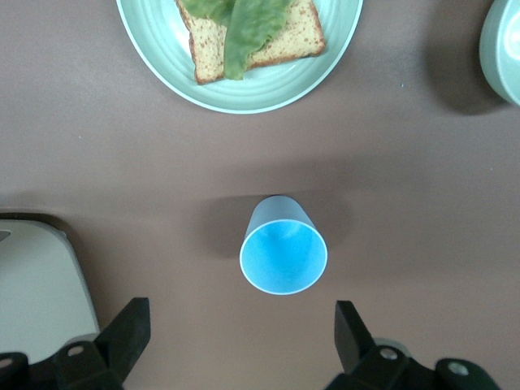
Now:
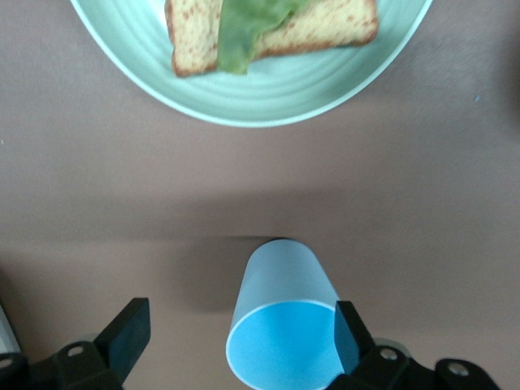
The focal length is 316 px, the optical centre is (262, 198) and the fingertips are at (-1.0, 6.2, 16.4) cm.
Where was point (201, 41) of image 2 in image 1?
[212, 61]
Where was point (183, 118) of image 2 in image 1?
[202, 111]
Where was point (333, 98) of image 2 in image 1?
[301, 91]
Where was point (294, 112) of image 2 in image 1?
[276, 102]
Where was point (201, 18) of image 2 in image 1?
[212, 46]
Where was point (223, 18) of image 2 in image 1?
[225, 45]
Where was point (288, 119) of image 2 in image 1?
[272, 107]
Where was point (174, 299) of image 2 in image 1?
[200, 248]
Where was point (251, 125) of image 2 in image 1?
[248, 112]
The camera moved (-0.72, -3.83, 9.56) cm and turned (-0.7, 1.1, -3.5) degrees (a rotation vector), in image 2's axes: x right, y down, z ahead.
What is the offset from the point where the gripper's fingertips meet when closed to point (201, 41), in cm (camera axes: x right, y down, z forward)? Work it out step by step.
Match in image 1: (212, 61)
Lens distortion: small
Corrected for the turn = (212, 61) rotated by (0.7, -1.1, 3.5) degrees = (214, 53)
Parallax in x = 214 - 201 = 13 px
Pixels from centre = 214 - 262 = -48 px
Depth = (focal length · move right - pixels from centre · move ahead) / parallax = (316 · (-0.72) - (-48) · 9.56) / 13 = (-227.52 - (-458.88)) / 13 = 231.36 / 13 = 17.8 cm
Right of the camera = (x - centre x) · depth / focal length = (201 - 262) · 17.8 / 316 = -3.4 cm
Down from the camera = (y - centre y) · depth / focal length = (41 - 198) · 17.8 / 316 = -8.8 cm
From the fingertips = (right, down, depth) - fingertips = (-3.4, -8.8, 17.8) - (-1.0, 6.2, 16.4) = (-2.4, -15.0, 1.4) cm
Would the fingertips close on that exact spot? no
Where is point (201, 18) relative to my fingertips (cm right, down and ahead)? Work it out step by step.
Match in image 1: (212, 46)
Lens distortion: small
Corrected for the turn = (212, 46) rotated by (0.7, -1.1, 3.5) degrees = (215, 38)
Parallax in y = 38 - 18 = 20 px
Pixels from centre = 38 - 198 = -160 px
Depth = (focal length · move down - pixels from centre · move ahead) / parallax = (316 · (-3.83) - (-160) · 9.56) / 20 = (-1210.28 - (-1529.6)) / 20 = 319.32 / 20 = 16.0 cm
Right of the camera = (x - centre x) · depth / focal length = (201 - 262) · 16.0 / 316 = -3.1 cm
Down from the camera = (y - centre y) · depth / focal length = (18 - 198) · 16.0 / 316 = -9.1 cm
From the fingertips = (right, down, depth) - fingertips = (-3.1, -9.1, 16.0) - (-1.0, 6.2, 16.4) = (-2.1, -15.3, -0.4) cm
Would the fingertips close on that exact spot? no
